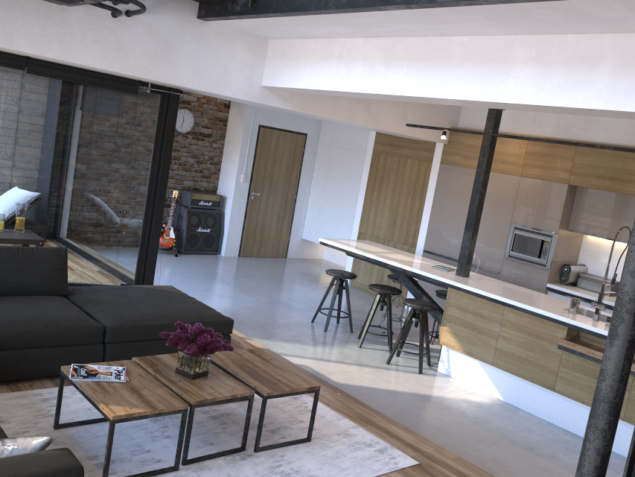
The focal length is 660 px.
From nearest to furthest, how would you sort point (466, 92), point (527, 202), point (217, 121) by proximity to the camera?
point (466, 92), point (527, 202), point (217, 121)

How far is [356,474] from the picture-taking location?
3616 millimetres

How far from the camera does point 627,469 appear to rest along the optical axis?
58 cm

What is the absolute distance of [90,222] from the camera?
6377 millimetres

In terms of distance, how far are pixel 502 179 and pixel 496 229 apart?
0.60 m

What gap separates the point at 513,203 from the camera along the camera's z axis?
7.76 m

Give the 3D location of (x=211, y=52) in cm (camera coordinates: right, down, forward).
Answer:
(-97, -170, 603)

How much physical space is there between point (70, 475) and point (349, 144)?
29.2ft

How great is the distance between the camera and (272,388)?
370 cm

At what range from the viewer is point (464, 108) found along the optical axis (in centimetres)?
850

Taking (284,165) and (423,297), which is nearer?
(423,297)

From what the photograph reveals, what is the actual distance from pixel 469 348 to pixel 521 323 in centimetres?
59

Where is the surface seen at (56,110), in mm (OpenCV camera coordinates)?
(-2400, -1176, 6066)

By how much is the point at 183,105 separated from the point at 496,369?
6.26m

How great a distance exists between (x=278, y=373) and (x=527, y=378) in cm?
263

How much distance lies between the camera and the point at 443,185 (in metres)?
8.52

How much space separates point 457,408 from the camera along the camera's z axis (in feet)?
18.1

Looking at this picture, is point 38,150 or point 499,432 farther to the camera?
point 38,150

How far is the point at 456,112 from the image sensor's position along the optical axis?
27.9ft

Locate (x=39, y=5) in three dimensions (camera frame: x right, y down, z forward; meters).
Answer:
(-2.11, -1.77, 5.00)

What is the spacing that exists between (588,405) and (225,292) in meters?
4.40

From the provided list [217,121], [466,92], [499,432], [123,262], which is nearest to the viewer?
[466,92]

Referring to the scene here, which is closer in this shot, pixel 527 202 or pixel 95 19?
pixel 95 19
